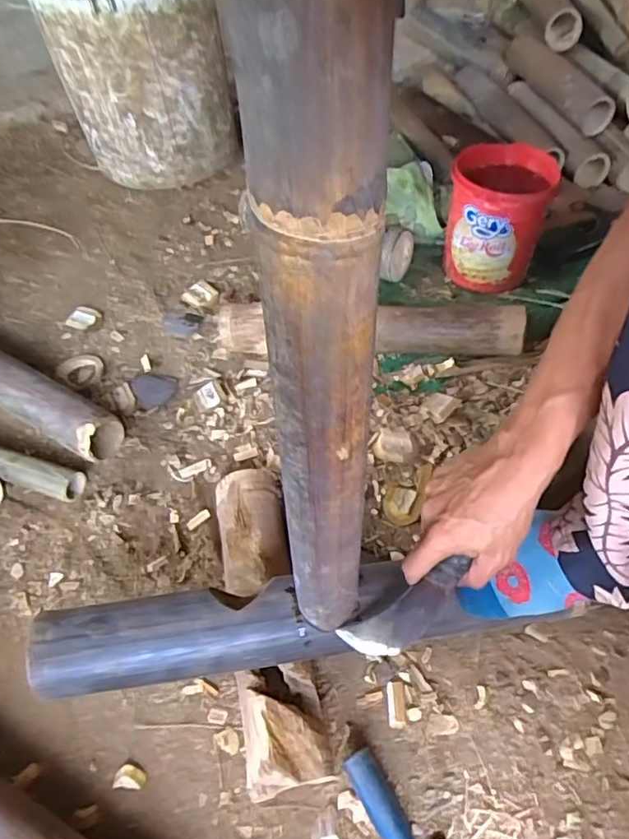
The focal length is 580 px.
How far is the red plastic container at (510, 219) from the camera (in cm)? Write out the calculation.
Opposite edges: (502, 143), (502, 293)
Actual span ~ 22.1 cm
Span in the image = 293 - 143 = 150 px
Depth = focal length * actual span / span in the image = 580 * 22.1 / 150 = 85.5 cm
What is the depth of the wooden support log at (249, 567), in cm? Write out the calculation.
Opposite edges: (245, 469), (292, 790)
Actual span ~ 32.3 cm
Span in the image = sqrt((292 - 245)**2 + (790 - 469)**2) = 324 px
Depth = focal length * actual span / span in the image = 580 * 32.3 / 324 = 57.8 cm
